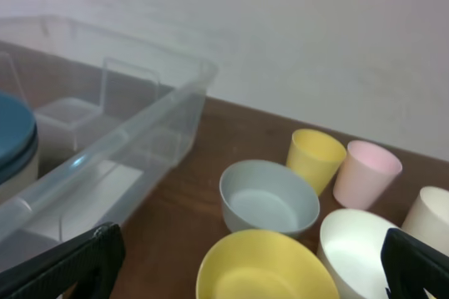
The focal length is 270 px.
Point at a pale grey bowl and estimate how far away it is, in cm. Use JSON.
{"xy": [270, 199], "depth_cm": 36.8}
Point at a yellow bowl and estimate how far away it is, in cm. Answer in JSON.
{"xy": [259, 266], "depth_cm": 26.9}
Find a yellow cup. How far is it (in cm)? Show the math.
Location: (322, 163)
Endpoints: (291, 143), (335, 172)
Apparent span = √((335 − 291)² + (172 − 143)²) = 53 px
Real span ≈ 6.8 cm
Distance from the camera = focal length × real span / apparent span = 270 × 6.8 / 53 = 34.6 cm
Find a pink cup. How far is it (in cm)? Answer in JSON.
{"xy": [370, 168], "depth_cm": 34.0}
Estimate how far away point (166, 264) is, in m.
0.260
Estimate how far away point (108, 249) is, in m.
0.086
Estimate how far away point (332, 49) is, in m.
0.535
